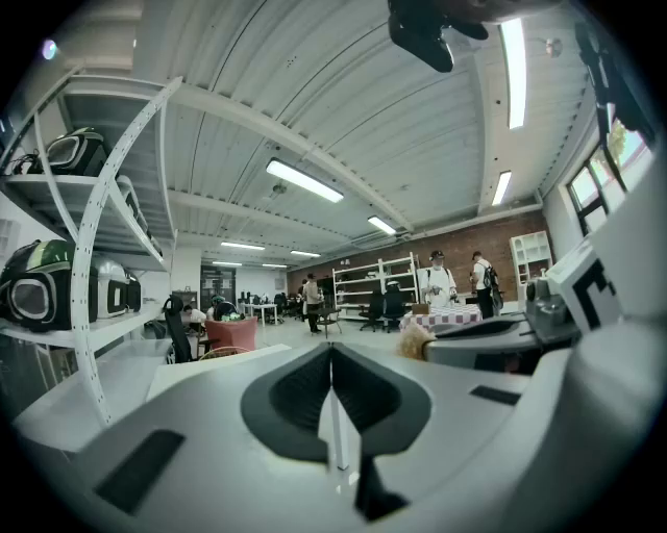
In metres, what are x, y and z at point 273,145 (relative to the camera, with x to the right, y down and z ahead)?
(-0.713, -1.503, 1.588)

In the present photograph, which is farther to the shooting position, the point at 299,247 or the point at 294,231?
the point at 299,247

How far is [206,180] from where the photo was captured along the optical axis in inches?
74.68

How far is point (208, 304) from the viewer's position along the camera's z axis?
471.6cm

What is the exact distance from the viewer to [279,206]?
9.891ft

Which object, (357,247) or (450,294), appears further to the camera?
(357,247)

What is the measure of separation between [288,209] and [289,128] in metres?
1.875

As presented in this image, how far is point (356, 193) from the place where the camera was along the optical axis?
275.2 centimetres

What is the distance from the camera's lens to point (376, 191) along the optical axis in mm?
2707

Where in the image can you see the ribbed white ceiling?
[314,104]

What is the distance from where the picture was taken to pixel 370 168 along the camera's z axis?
2.125 m

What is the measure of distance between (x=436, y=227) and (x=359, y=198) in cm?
281.1

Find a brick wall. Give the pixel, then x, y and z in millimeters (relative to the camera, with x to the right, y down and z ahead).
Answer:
(473,233), at (3988, -953, 3518)

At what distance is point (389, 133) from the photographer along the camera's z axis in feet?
4.951

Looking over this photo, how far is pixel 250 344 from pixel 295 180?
2156 millimetres

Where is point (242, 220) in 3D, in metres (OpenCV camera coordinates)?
(-2.058, -1.092, 3.278)

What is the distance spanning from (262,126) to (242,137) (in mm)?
477

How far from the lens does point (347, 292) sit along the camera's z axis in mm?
5739

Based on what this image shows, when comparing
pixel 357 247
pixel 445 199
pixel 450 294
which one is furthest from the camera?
pixel 357 247
